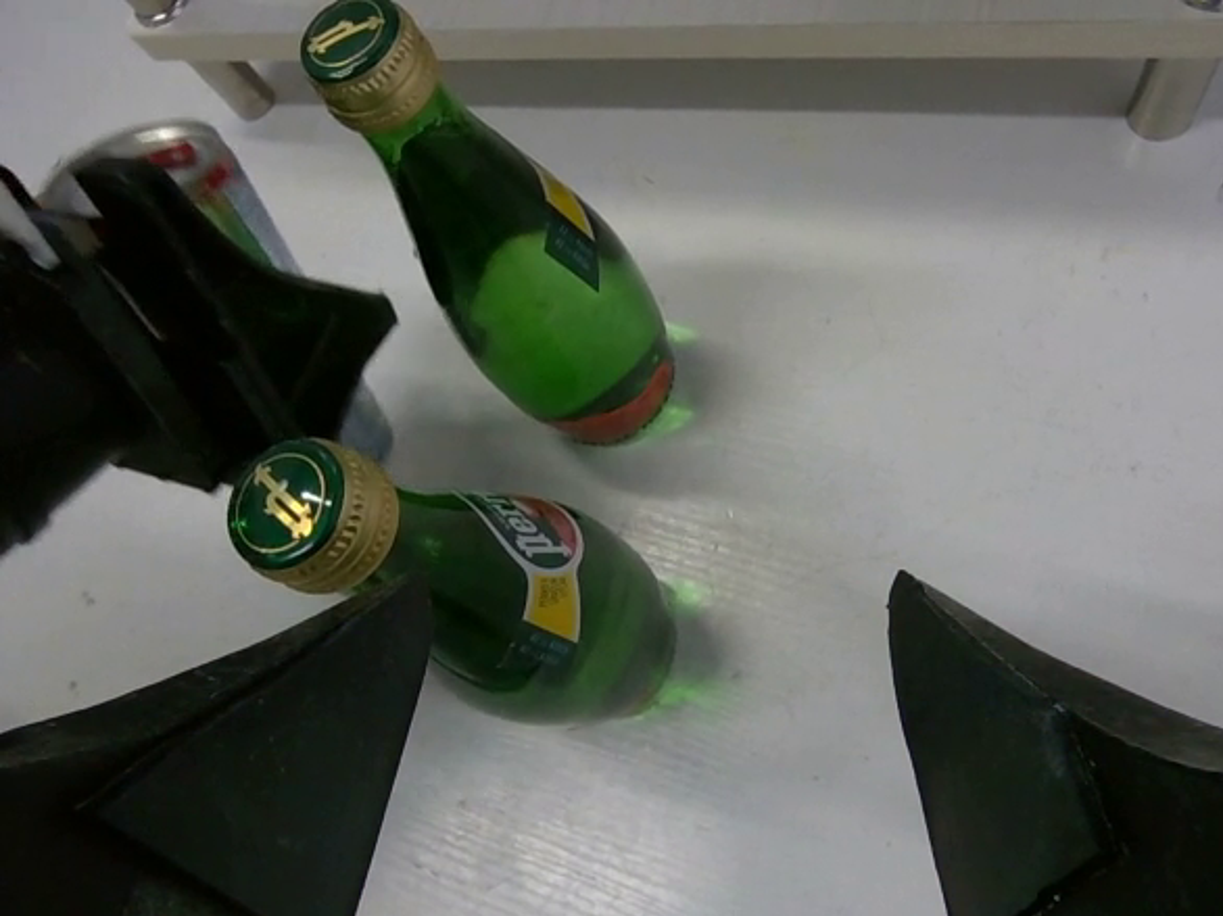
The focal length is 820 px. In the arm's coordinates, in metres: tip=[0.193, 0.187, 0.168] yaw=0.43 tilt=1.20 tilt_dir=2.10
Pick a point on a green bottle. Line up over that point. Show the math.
Green bottle: at (545, 297)
Where the gripper would land: (787, 680)
Gap right in the picture: about -0.053 m
Gap up in the picture: about 0.102 m
Picture right, in the arm's axes = (cos(yaw), sin(yaw)) = (cos(0.43), sin(0.43)) = (0.909, 0.417)
Picture up, in the arm's axes = (-sin(yaw), cos(yaw)) = (-0.417, 0.909)
Move = gap right * picture right + gap up * picture up = -0.053 * (0.909, 0.417) + 0.102 * (-0.417, 0.909) = (-0.091, 0.071) m
Goal = tip + move = (0.193, 0.187) + (-0.091, 0.071) = (0.102, 0.258) m
Length of the move = sqrt((-0.091)^2 + 0.071^2) = 0.115 m
Lined up already (within 0.02 m)? 0.115 >= 0.02, so no
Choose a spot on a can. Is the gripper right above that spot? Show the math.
Can: at (188, 147)
Where the gripper would land: (787, 680)
Gap right in the picture: about -0.148 m
Gap up in the picture: about 0.140 m
Picture right, in the arm's axes = (cos(yaw), sin(yaw)) = (cos(0.43), sin(0.43)) = (0.909, 0.417)
Picture up, in the arm's axes = (-sin(yaw), cos(yaw)) = (-0.417, 0.909)
Move = gap right * picture right + gap up * picture up = -0.148 * (0.909, 0.417) + 0.140 * (-0.417, 0.909) = (-0.193, 0.066) m
Goal = tip + move = (0.193, 0.187) + (-0.193, 0.066) = (0.000, 0.253) m
Length of the move = sqrt((-0.193)^2 + 0.066^2) = 0.204 m
Lined up (within 0.02 m)? 0.204 >= 0.02, so no
